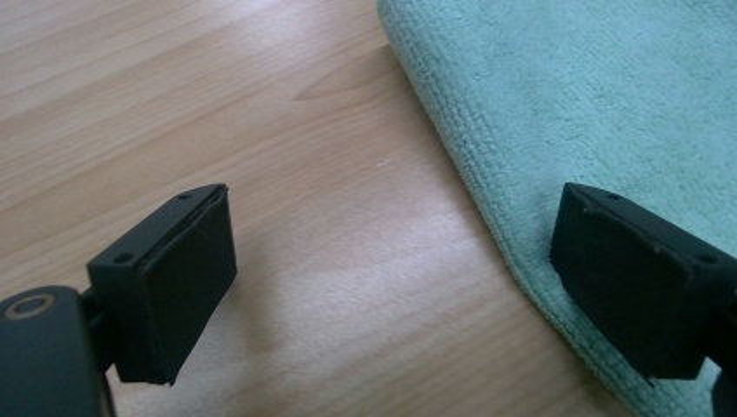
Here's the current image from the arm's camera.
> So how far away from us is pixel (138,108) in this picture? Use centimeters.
12.8
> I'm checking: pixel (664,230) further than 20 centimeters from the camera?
no
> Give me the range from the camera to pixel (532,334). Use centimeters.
9.5
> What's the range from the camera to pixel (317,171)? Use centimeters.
11.6
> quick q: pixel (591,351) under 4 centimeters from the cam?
no
